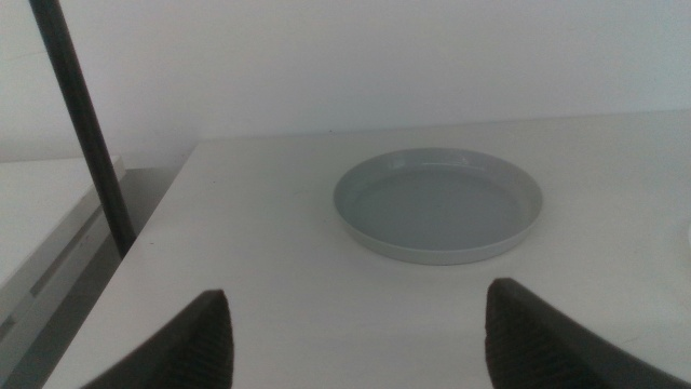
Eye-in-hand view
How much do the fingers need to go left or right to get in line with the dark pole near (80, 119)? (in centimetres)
Left by 21.5 cm.
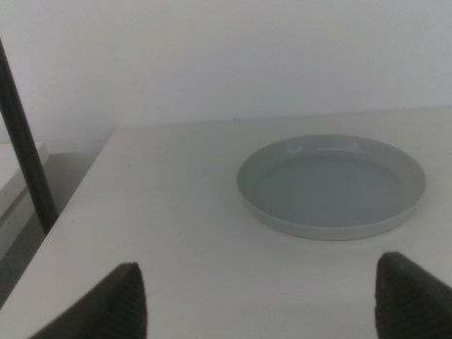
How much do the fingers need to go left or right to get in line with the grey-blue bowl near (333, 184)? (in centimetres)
Right by 8.5 cm.
